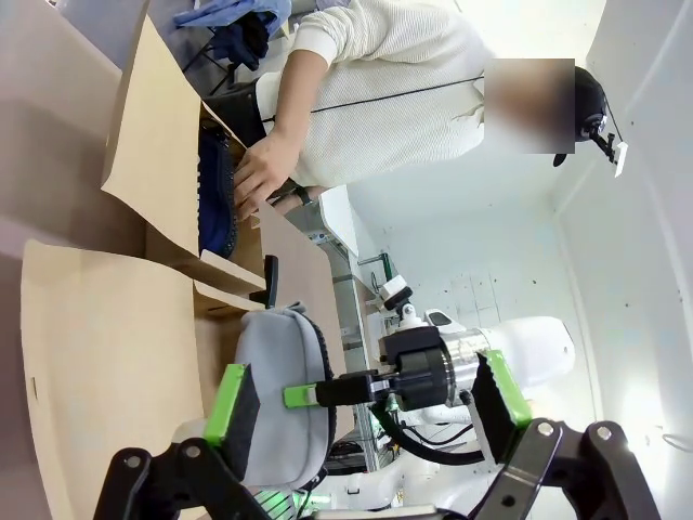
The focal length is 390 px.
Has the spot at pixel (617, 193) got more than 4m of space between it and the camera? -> No
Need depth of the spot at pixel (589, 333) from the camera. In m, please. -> 3.19m
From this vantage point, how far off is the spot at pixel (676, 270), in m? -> 1.92m
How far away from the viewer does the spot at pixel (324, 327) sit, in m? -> 1.12m
